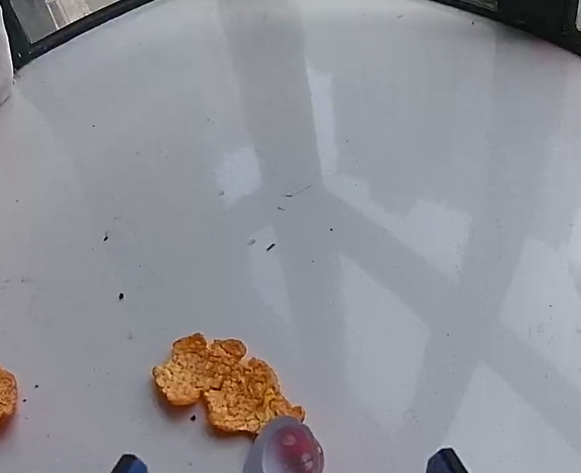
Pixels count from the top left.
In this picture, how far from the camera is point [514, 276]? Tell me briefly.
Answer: It's about 19.5 cm away.
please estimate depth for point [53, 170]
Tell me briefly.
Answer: The depth is 32.2 cm.
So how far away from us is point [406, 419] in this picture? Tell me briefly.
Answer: I'd say 15.6 cm.
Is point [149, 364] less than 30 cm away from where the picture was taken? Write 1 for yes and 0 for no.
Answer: 1
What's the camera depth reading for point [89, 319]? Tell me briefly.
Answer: 21.1 cm or so.
